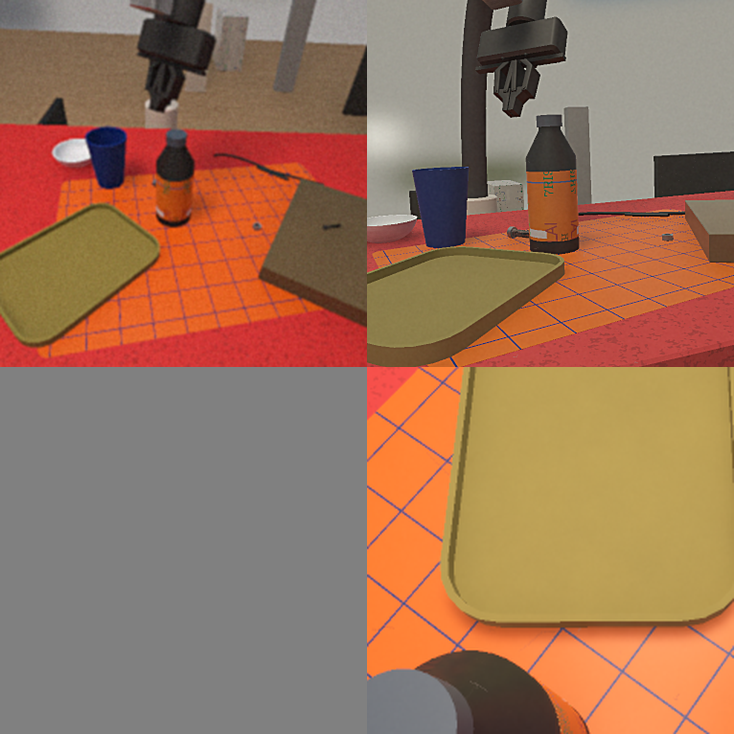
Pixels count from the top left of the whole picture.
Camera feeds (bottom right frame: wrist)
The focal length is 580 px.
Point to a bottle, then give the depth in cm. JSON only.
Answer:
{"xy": [437, 733], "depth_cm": 14.4}

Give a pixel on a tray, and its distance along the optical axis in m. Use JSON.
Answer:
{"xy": [598, 462], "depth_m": 0.340}

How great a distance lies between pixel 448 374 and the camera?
1.263ft

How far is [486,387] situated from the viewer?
37.3 centimetres

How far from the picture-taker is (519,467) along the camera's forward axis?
0.348 m

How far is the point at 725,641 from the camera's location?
29.2 centimetres

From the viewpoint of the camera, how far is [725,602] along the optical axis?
28.7 cm

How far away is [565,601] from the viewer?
0.313 meters

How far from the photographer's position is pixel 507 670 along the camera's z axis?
0.189 metres

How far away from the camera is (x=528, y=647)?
1.018 feet
